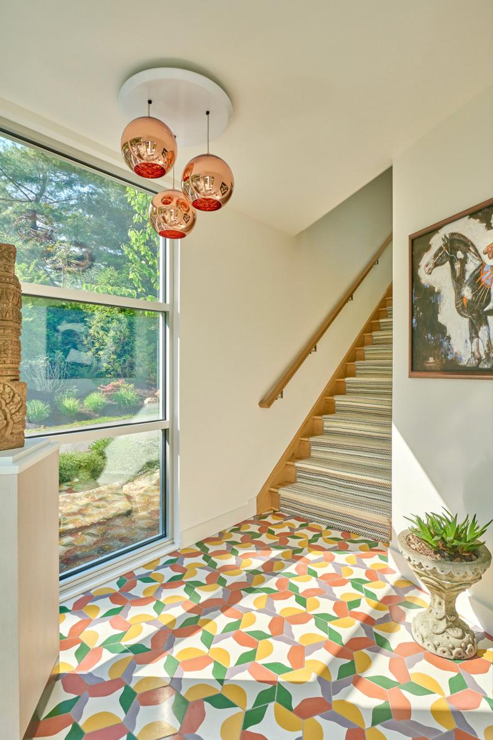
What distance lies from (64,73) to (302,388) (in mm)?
3150

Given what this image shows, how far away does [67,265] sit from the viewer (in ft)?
7.83

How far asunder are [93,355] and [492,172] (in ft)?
7.67

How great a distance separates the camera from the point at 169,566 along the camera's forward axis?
8.95 feet

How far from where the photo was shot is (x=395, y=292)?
277 cm

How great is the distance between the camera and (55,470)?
1811mm

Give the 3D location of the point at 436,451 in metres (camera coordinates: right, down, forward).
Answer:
(1.08, 0.46, 2.39)

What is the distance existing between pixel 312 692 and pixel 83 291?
88.7 inches

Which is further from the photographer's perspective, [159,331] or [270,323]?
[270,323]

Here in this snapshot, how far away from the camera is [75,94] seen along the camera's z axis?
1.97m

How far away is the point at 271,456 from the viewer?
12.7 feet

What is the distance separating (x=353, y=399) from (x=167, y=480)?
7.41 feet

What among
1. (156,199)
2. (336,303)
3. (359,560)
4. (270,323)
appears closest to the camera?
(156,199)

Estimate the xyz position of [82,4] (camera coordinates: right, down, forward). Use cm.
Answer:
(-58, -130, 150)

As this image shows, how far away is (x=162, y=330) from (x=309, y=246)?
2040mm

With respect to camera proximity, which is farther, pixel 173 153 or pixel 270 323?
pixel 270 323

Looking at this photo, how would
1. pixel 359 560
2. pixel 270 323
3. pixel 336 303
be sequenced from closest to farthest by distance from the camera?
pixel 359 560 < pixel 270 323 < pixel 336 303

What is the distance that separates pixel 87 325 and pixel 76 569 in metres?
1.45

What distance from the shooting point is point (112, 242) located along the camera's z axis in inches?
102

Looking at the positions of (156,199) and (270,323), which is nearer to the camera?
(156,199)

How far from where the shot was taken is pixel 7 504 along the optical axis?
133 cm

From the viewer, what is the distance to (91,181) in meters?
2.52

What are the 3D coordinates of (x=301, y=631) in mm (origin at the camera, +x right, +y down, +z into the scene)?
(271, 1291, 2080)
